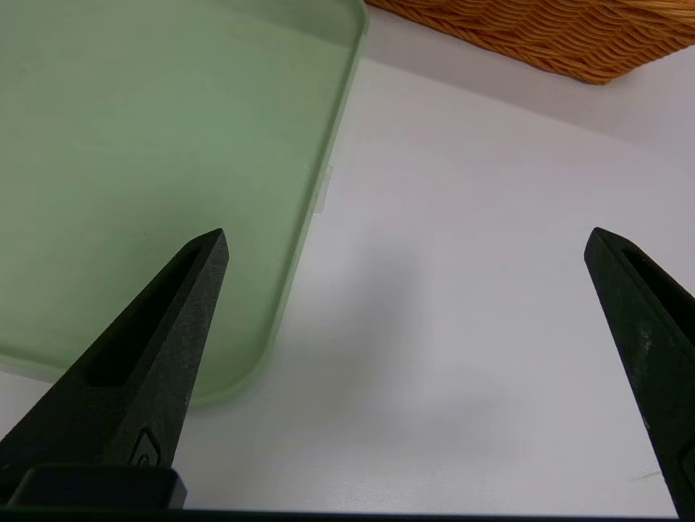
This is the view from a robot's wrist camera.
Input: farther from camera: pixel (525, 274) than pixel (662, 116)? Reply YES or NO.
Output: NO.
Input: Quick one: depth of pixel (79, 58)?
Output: Approximately 26.2 cm.
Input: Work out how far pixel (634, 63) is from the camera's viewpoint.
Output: Approximately 29.4 cm.
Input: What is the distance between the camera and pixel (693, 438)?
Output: Approximately 7.4 cm.
